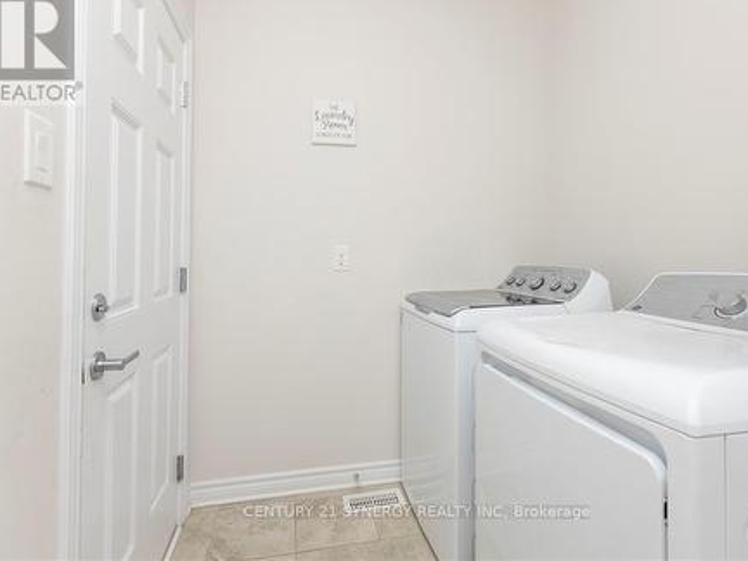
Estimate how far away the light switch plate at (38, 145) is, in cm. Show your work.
Opposite edges: (39, 114), (38, 186)
True size ≈ 13.1 cm
Apparent size = √((39 - 38)² + (186 - 114)²) = 72 px
Focal length ≈ 440 px
Distance from the camera = focal length × true size / apparent size = 440 × 13.1 / 72 = 80.1 cm
